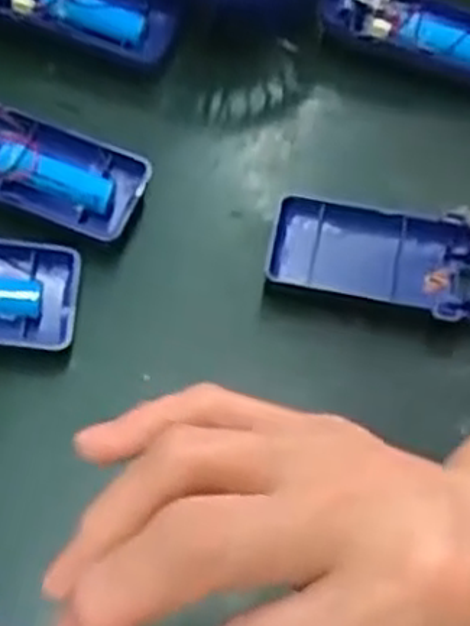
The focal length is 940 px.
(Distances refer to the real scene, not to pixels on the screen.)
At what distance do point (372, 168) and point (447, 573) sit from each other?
273mm

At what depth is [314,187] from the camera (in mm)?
406

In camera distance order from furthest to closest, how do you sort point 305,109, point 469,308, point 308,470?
1. point 305,109
2. point 469,308
3. point 308,470

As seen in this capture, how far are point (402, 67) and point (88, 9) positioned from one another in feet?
0.476

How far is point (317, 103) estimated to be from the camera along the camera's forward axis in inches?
17.39

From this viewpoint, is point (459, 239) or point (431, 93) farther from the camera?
point (431, 93)

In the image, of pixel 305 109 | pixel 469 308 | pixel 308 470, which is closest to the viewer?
pixel 308 470

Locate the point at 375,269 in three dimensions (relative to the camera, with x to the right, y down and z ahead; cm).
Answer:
(5.6, -1.7, 38.6)

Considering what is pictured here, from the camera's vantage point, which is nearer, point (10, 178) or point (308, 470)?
point (308, 470)

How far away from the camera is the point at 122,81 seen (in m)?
0.440

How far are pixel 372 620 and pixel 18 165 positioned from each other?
26.3 cm

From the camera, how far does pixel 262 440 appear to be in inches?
8.28

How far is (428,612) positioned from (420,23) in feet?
1.070

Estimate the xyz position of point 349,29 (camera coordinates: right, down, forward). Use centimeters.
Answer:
(5.1, -12.7, 44.6)

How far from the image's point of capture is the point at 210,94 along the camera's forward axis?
0.457 meters

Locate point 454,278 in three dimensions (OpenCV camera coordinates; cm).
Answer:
(8.9, -1.3, 39.0)

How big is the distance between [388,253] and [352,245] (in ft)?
0.049

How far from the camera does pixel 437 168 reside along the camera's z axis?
43.2cm

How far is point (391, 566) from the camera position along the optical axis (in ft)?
0.593

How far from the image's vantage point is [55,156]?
39.0cm

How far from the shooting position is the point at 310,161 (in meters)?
0.424

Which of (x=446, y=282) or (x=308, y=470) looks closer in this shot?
(x=308, y=470)
